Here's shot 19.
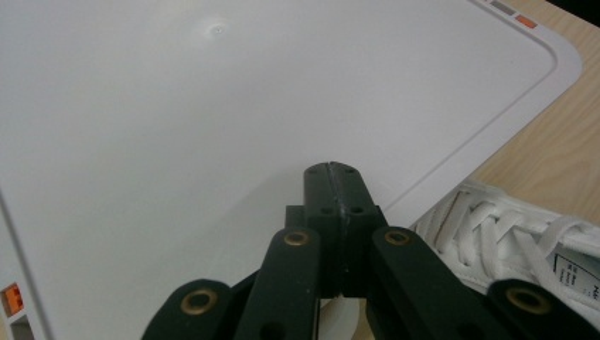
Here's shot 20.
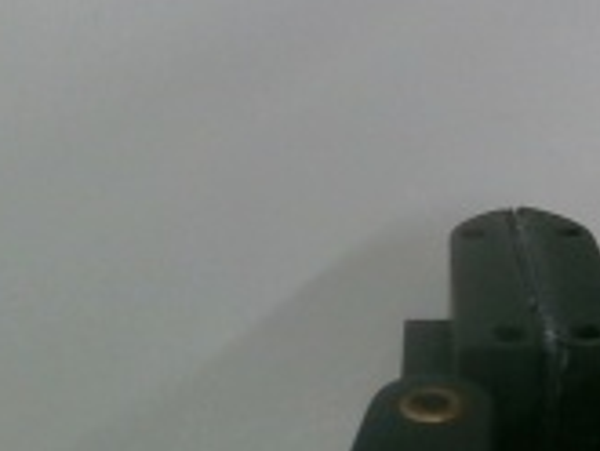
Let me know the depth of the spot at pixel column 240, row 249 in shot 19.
It's about 110 millimetres away.
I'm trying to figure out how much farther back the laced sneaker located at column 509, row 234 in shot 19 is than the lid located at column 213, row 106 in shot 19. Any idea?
128 millimetres behind.
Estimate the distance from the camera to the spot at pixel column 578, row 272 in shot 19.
It's roughly 253 millimetres from the lens.
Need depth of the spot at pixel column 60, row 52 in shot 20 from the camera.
It's about 147 millimetres away.
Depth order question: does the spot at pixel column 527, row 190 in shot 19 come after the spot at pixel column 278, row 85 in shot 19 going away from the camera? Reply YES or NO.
YES
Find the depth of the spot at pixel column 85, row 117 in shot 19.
Around 136 millimetres.
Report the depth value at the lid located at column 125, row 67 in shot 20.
Its depth is about 144 millimetres.
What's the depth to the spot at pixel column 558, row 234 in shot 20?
It's 91 millimetres away.
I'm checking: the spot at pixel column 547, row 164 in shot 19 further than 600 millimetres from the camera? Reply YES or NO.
NO
